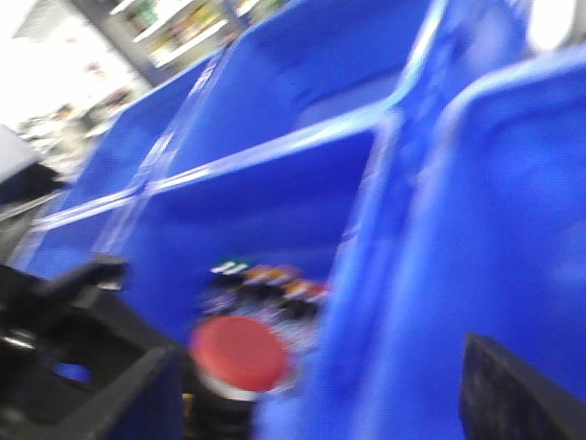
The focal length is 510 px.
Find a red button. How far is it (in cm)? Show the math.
Location: (241, 354)
Edge pixels: (193, 332), (288, 371)
Size in the image = sqrt((288 - 193)^2 + (371 - 332)^2) = 103 px
Actual size ≈ 3.7 cm
Distance = focal length * actual size / size in the image = 510 * 3.7 / 103 = 18.3 cm
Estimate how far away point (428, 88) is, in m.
0.38
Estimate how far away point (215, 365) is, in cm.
17.5
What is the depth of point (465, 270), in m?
0.29
